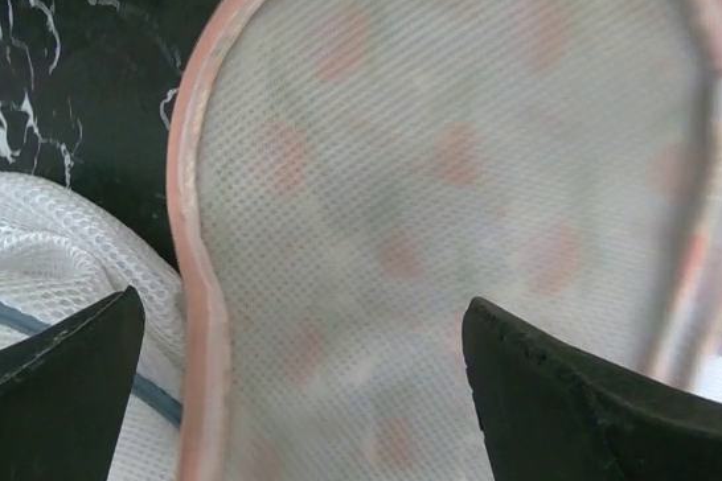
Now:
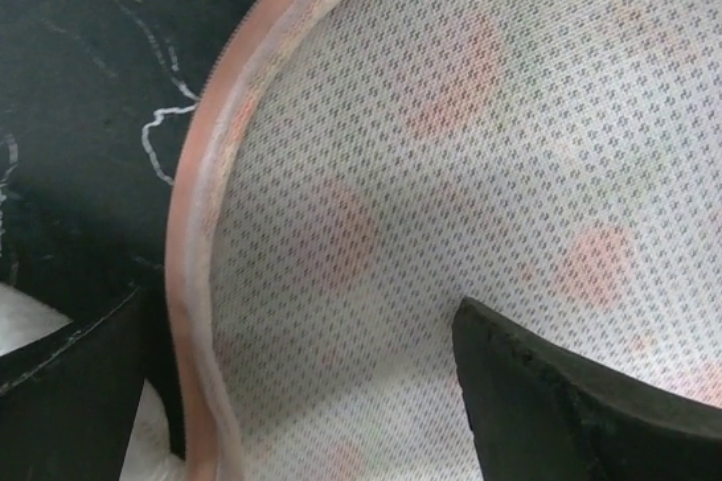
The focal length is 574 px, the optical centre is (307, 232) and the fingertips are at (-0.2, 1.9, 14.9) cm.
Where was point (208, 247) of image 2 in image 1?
[193, 157]
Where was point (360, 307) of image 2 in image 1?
[303, 209]
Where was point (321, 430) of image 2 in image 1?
[289, 316]
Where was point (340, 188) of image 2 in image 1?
[278, 121]
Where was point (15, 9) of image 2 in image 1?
[85, 42]
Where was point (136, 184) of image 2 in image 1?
[156, 142]
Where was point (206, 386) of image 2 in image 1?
[200, 266]
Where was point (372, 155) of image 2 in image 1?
[296, 97]
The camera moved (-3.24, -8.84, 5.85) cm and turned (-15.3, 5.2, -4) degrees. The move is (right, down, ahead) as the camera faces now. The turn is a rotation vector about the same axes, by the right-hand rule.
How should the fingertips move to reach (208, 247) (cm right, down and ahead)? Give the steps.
Match in image 1: (193, 157)
Lens distortion: small
Corrected for the turn = (193, 157) rotated by (15.3, -5.2, 4) degrees = (138, -23)
Disparity in y = -23 - 247 = -270 px
Pixels from centre = -23 - 232 = -255 px
Depth = (focal length * move down - pixels from centre * move ahead) / disparity = (574 * (-8.84) - (-255) * 5.85) / (-270) = (-5074.16 - (-1491.75)) / (-270) = -3582.41 / (-270) = 13.3 cm
Right of the camera = (x - centre x) * depth / focal length = (208 - 307) * 13.3 / 574 = -2.3 cm
Down from the camera = (y - centre y) * depth / focal length = (247 - 232) * 13.3 / 574 = 0.3 cm
From the fingertips = (right, down, depth) - fingertips = (-2.3, 0.3, 13.3) - (-0.2, 1.9, 14.9) = (-2.1, -1.6, -1.6) cm
Between the fingers? no
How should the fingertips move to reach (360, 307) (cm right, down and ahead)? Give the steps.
Match in image 1: (303, 209)
Lens distortion: small
Corrected for the turn = (303, 209) rotated by (15.3, -5.2, 4) degrees = (256, 47)
Disparity in y = 47 - 307 = -260 px
Pixels from centre = 47 - 232 = -185 px
Depth = (focal length * move down - pixels from centre * move ahead) / disparity = (574 * (-8.84) - (-185) * 5.85) / (-260) = (-5074.16 - (-1082.25)) / (-260) = -3991.91 / (-260) = 15.4 cm
Right of the camera = (x - centre x) * depth / focal length = (360 - 307) * 15.4 / 574 = 1.4 cm
Down from the camera = (y - centre y) * depth / focal length = (307 - 232) * 15.4 / 574 = 2.0 cm
From the fingertips = (right, down, depth) - fingertips = (1.4, 2.0, 15.4) - (-0.2, 1.9, 14.9) = (1.6, 0.1, 0.5) cm
Between the fingers? yes
